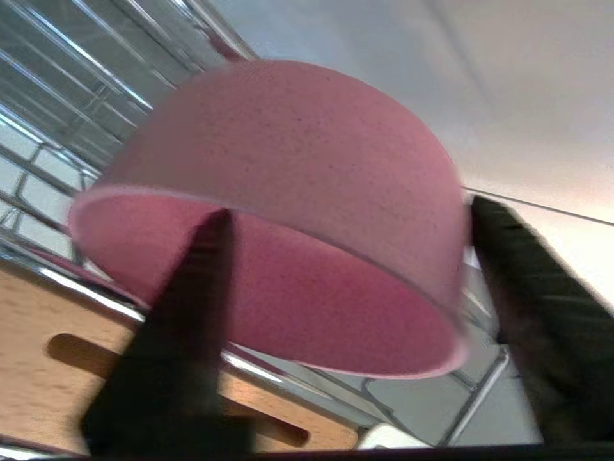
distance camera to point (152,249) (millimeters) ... 144
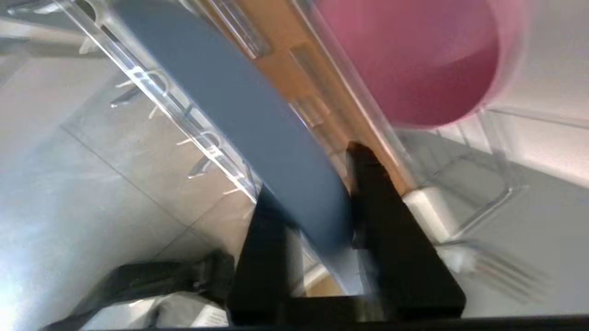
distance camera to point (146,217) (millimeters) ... 755
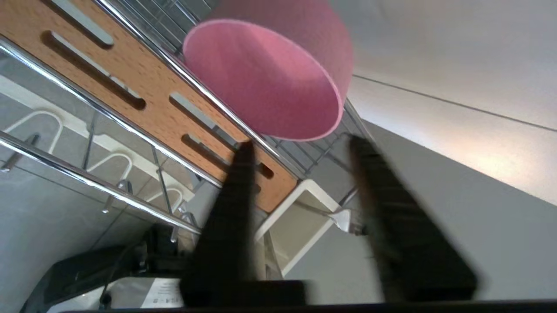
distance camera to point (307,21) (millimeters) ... 145
